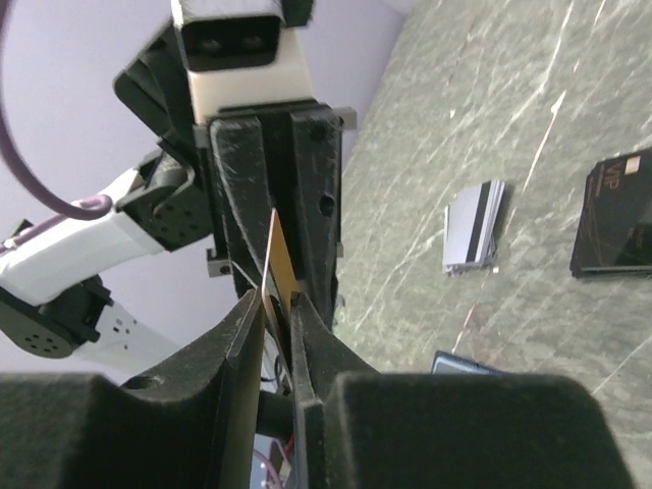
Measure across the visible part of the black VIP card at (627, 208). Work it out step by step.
Actual size ≈ 8.8 cm
Endpoints: (616, 273), (638, 150)
Size in the image = √((638 − 616)² + (273 − 150)²) = 125 px
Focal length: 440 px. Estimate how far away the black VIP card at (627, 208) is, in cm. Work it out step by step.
Depth = focal length × actual size / size in the image = 440 × 8.8 / 125 = 31.0 cm
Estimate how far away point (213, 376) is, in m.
0.076
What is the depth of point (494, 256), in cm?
41.1
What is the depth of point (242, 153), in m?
0.197
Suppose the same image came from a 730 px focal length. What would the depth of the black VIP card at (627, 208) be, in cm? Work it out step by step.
Depth = focal length × actual size / size in the image = 730 × 8.8 / 125 = 51.4 cm
